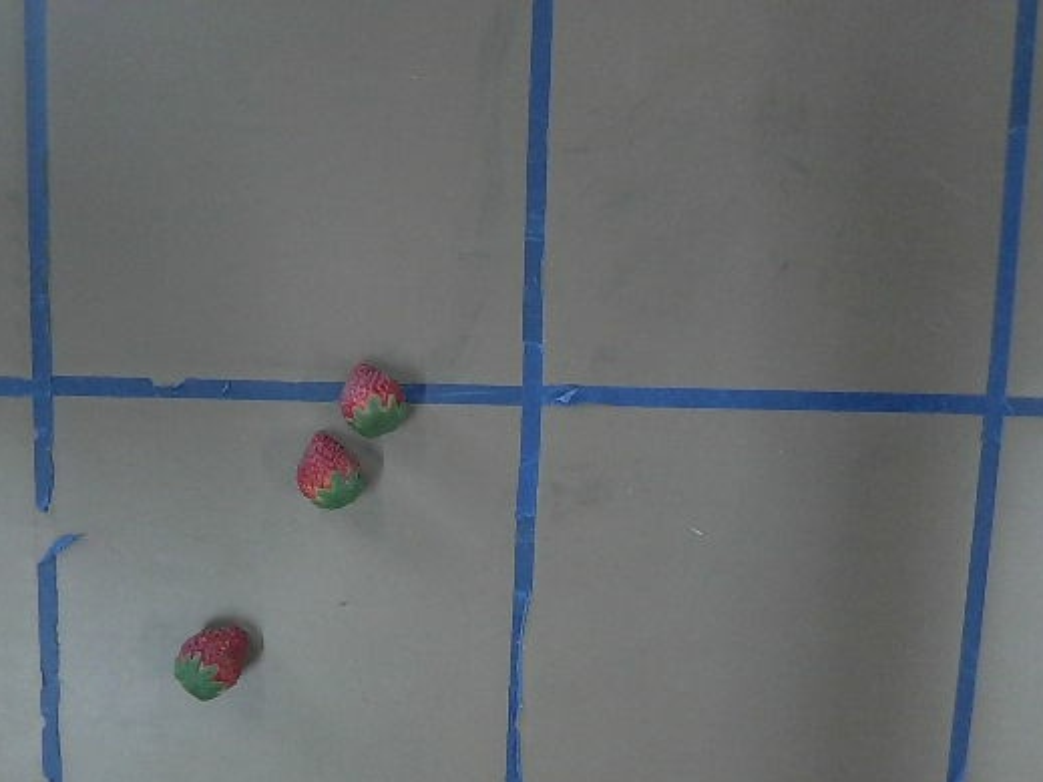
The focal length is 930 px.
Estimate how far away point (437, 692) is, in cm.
48.7
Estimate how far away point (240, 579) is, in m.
0.48
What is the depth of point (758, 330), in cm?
46.5
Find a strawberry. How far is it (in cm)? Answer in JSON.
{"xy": [372, 401], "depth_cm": 43.6}
